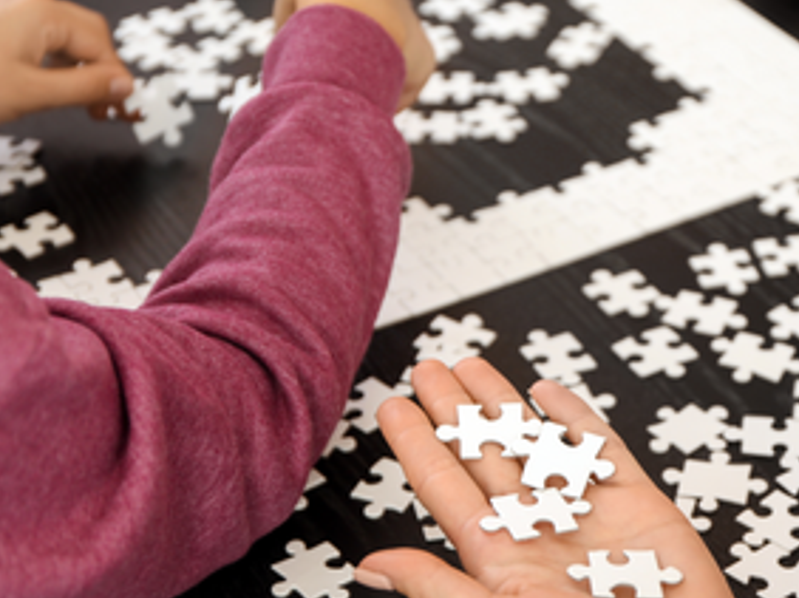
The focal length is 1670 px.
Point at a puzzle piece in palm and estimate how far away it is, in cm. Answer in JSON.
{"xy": [624, 573], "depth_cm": 41.5}
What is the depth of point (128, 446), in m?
0.38
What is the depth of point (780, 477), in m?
0.49
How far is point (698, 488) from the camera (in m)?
0.48
